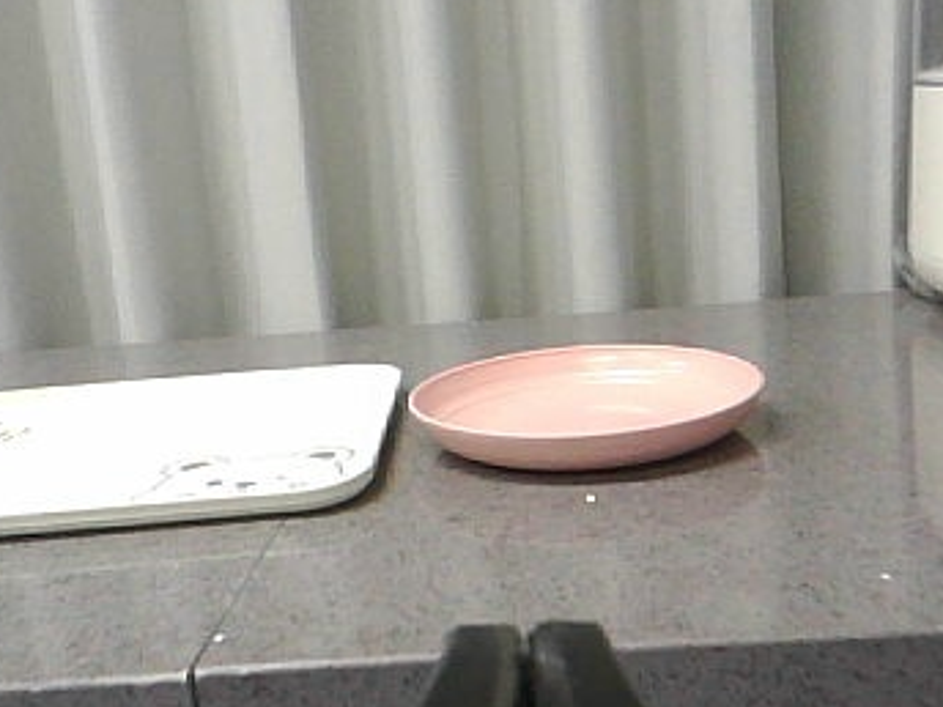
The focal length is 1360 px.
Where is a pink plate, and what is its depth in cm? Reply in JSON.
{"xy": [574, 406], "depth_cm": 78.8}
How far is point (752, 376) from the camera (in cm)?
74.7
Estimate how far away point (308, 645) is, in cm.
51.5
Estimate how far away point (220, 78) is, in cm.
110.9
